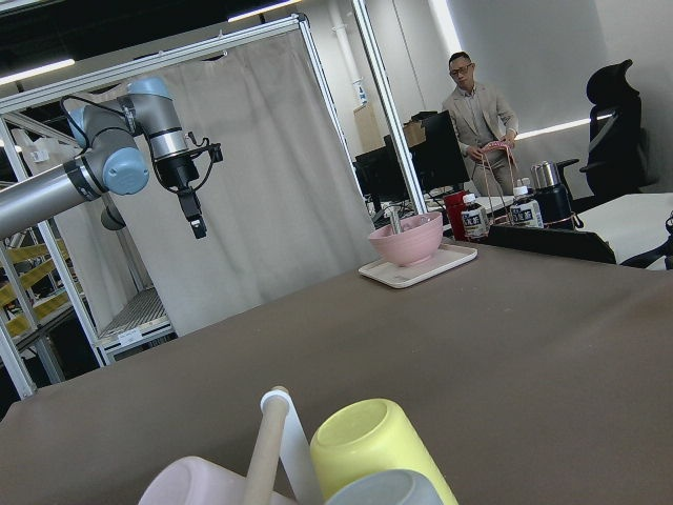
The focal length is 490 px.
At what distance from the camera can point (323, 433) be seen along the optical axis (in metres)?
0.275

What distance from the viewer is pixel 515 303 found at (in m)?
0.778

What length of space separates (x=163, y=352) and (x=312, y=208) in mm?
931

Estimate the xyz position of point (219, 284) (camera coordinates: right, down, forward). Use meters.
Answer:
(-0.468, 0.133, 1.920)

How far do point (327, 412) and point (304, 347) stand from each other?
0.280m

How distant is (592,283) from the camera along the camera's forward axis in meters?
0.750

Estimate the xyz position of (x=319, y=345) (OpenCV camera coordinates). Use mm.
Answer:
(-35, 175, 899)

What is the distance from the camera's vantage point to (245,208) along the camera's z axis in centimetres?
193.1

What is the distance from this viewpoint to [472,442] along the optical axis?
48.1 centimetres

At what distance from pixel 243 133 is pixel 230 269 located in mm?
541

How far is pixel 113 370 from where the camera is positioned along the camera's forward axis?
1.235 metres

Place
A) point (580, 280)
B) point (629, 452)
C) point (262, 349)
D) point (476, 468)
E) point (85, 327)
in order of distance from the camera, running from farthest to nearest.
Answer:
point (85, 327) > point (262, 349) > point (580, 280) > point (476, 468) > point (629, 452)

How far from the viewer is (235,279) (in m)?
1.933

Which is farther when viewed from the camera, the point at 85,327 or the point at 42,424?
the point at 85,327

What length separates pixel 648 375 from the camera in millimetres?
487

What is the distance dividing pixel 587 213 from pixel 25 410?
166.6 cm

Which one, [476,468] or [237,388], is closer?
[476,468]

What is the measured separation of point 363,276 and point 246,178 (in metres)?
0.832

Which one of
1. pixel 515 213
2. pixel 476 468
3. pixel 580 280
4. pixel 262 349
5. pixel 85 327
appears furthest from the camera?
pixel 85 327

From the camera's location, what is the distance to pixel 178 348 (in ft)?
4.054

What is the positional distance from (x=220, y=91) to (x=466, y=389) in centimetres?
163.2

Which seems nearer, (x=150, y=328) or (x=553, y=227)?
(x=553, y=227)

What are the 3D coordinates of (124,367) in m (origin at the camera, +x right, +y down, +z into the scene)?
(-0.539, 0.295, 1.229)
